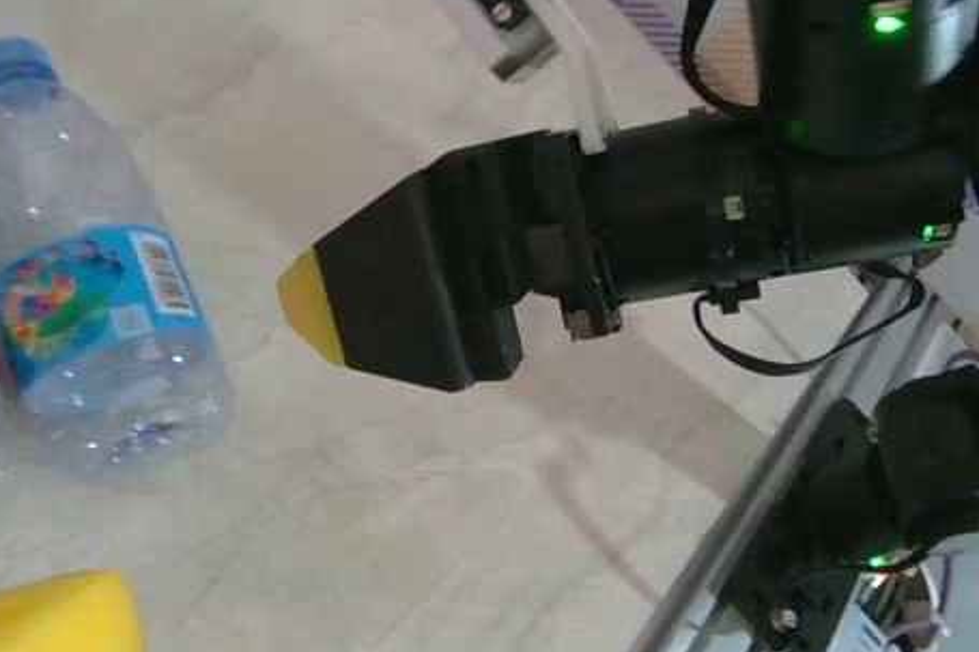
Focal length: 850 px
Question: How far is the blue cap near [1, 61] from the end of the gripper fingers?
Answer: Approximately 38.2 centimetres.

